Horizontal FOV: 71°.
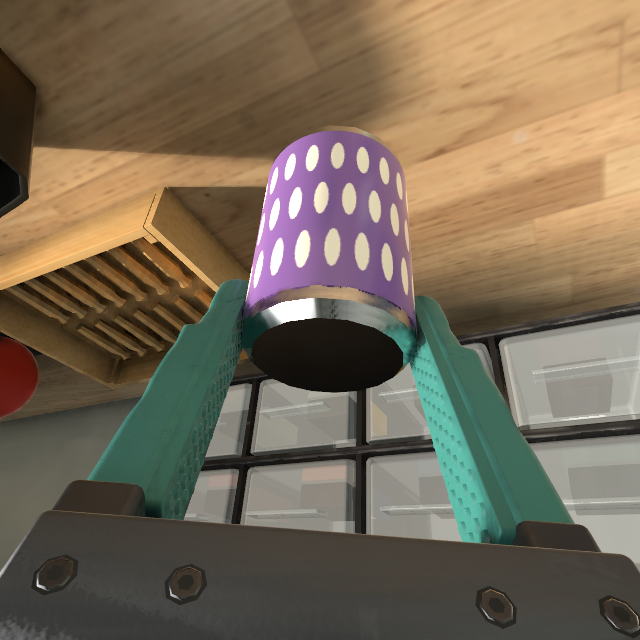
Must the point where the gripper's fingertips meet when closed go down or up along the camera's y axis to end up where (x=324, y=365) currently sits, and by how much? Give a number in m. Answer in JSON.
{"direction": "down", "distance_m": 0.020}

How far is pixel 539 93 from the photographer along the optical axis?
0.859ft

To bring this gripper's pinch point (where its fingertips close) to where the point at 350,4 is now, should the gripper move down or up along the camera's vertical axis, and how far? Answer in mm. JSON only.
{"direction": "up", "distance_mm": 157}

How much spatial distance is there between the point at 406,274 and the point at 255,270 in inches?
1.93

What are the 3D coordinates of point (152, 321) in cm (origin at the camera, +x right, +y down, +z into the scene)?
(-17.7, 0.2, 47.3)

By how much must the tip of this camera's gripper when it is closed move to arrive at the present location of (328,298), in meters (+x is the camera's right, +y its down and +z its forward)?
(-0.001, -0.001, -0.045)

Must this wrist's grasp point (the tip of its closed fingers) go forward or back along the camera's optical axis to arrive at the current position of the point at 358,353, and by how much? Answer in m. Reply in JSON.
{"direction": "back", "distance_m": 0.028}

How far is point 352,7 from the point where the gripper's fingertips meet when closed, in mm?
169

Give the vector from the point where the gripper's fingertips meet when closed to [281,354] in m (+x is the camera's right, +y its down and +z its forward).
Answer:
(-0.016, 0.016, -0.025)

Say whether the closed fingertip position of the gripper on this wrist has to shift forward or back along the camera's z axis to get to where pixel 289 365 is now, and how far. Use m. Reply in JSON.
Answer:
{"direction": "back", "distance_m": 0.019}

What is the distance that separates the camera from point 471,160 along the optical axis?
302mm

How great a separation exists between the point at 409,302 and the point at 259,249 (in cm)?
5.3

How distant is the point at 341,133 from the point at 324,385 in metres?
0.092

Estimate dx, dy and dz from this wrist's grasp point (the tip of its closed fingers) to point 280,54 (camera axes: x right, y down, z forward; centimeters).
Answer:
(-2.6, -14.5, 8.4)

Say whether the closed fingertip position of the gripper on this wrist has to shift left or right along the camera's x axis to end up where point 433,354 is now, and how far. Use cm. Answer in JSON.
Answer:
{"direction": "right", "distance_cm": 2.9}

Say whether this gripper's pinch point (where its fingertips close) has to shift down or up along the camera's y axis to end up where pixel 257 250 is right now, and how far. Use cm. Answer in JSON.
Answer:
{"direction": "up", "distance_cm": 1.9}

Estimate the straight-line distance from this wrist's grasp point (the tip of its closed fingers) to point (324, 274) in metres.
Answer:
0.042

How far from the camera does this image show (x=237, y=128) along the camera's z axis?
292 millimetres

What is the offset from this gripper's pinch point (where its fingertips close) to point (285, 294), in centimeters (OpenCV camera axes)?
(-1.3, -0.3, -4.1)

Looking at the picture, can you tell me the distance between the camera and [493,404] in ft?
0.351
